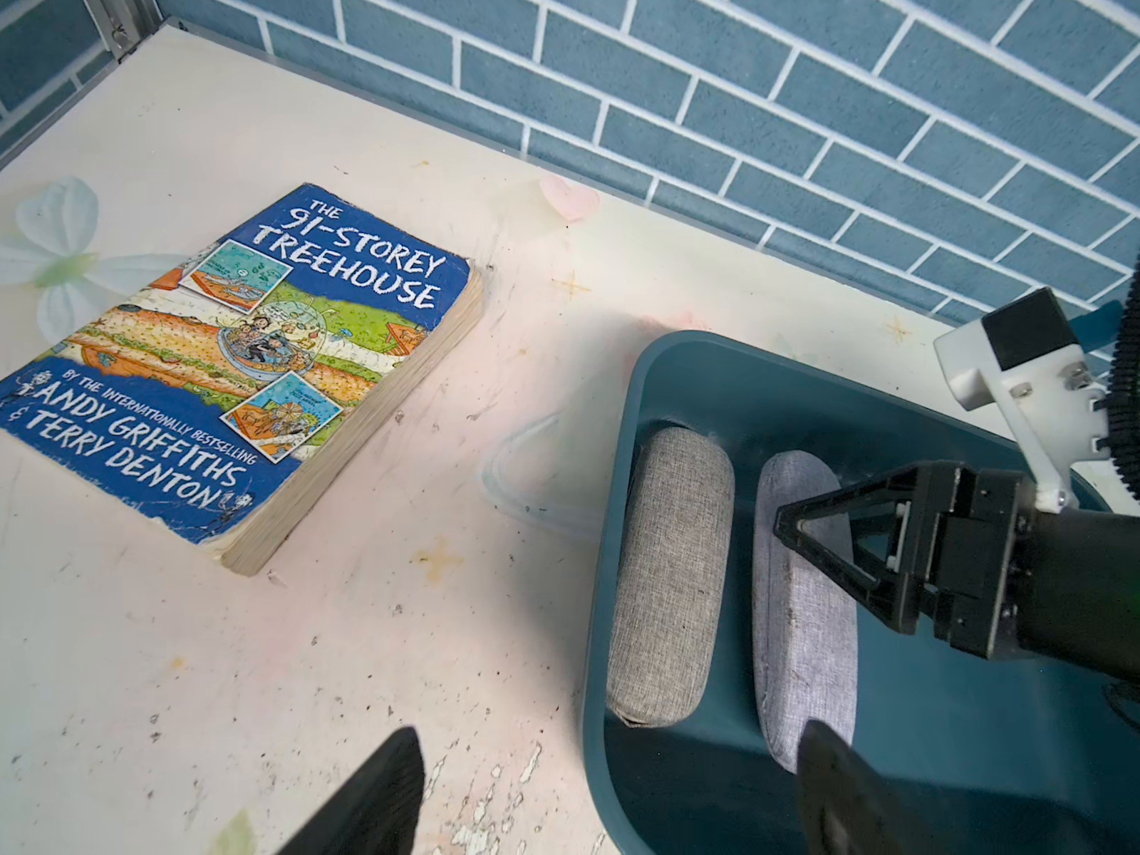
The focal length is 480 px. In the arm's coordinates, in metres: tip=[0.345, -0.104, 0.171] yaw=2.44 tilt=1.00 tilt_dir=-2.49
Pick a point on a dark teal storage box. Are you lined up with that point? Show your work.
Dark teal storage box: at (1003, 749)
Going straight down, the gripper lands at: (504, 730)
Error right in the picture ≈ 0.311 m
Error up in the picture ≈ -0.011 m
Picture right, in the arm's axes = (cos(yaw), sin(yaw)) = (cos(2.44), sin(2.44)) = (-0.764, 0.645)
Picture up, in the arm's axes = (-sin(yaw), cos(yaw)) = (-0.645, -0.764)
Move = error right · picture right + error up · picture up = 0.311 · (-0.764, 0.645) + (-0.011) · (-0.645, -0.764) = (-0.231, 0.209) m
New position = tip + move = (0.345, -0.104) + (-0.231, 0.209) = (0.114, 0.105) m
Distance to move = √((-0.231)² + 0.209²) = 0.312 m
Lined up (within 0.02 m)? 0.312 ≥ 0.02, so no
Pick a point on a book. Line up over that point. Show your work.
Book: at (209, 402)
Going straight down, the gripper lands at: (504, 730)
Error right in the picture ≈ -0.156 m
Error up in the picture ≈ 0.129 m
Picture right, in the arm's axes = (cos(yaw), sin(yaw)) = (cos(2.44), sin(2.44)) = (-0.764, 0.645)
Picture up, in the arm's axes = (-sin(yaw), cos(yaw)) = (-0.645, -0.764)
Move = error right · picture right + error up · picture up = -0.156 · (-0.764, 0.645) + 0.129 · (-0.645, -0.764) = (0.036, -0.199) m
New position = tip + move = (0.345, -0.104) + (0.036, -0.199) = (0.381, -0.303) m
Distance to move = √(0.036² + (-0.199)²) = 0.202 m
Lined up already (within 0.02 m)? 0.202 ≥ 0.02, so no
